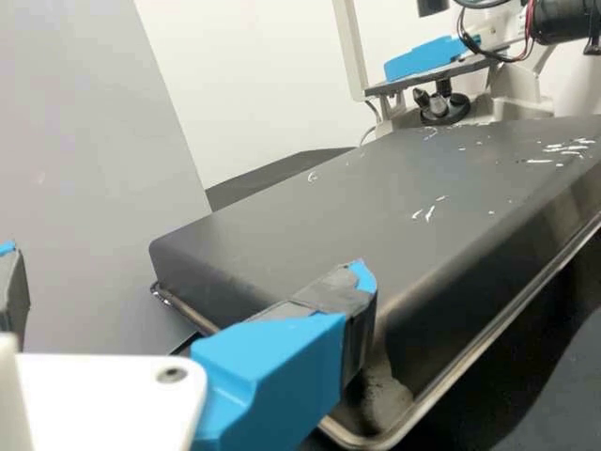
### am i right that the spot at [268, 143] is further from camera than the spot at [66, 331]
Yes

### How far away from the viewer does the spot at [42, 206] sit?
Approx. 0.358 meters

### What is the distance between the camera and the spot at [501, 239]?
Approx. 0.224 meters

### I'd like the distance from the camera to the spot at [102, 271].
Approx. 0.396 meters

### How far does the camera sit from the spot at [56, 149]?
Approx. 0.366 meters

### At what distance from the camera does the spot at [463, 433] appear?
Approx. 0.249 meters

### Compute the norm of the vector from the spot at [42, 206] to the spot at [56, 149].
Approx. 0.050 meters

